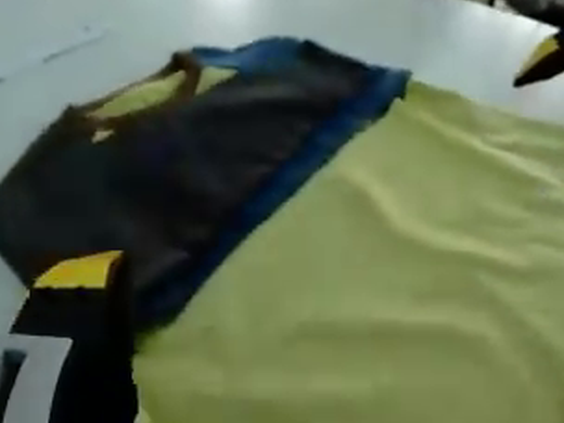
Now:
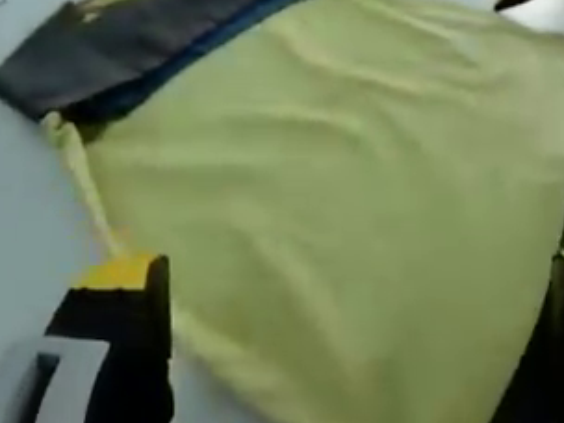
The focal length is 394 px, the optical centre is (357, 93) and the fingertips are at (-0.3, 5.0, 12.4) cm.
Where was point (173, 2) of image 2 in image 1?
[209, 126]
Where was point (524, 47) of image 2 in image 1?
out of view
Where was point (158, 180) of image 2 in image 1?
[231, 421]
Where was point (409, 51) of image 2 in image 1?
[503, 201]
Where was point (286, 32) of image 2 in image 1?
[360, 180]
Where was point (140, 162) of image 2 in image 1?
[201, 390]
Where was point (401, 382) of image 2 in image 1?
out of view
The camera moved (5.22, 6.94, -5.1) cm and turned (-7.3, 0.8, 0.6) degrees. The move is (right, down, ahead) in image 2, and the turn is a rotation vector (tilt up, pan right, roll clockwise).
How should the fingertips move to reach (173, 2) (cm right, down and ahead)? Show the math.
Match in image 1: (209, 126)
Lens distortion: too large to triangulate
Depth by eye ≈ 30.3 cm
Right of the camera ≈ -15.6 cm
Down from the camera ≈ -7.7 cm
From the fingertips = (right, down, depth) − fingertips = (-15.6, -7.7, 30.3) − (-0.3, 5.0, 12.4) = (-15.3, -12.7, 17.9) cm
Between the fingers? no
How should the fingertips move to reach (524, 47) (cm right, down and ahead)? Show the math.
Match in image 1: out of view, so can't triangulate
Depth by eye ≈ 31.7 cm
Right of the camera ≈ 14.4 cm
Down from the camera ≈ -4.0 cm
From the fingertips = (right, down, depth) − fingertips = (14.4, -4.0, 31.7) − (-0.3, 5.0, 12.4) = (14.7, -9.0, 19.3) cm
Between the fingers? no
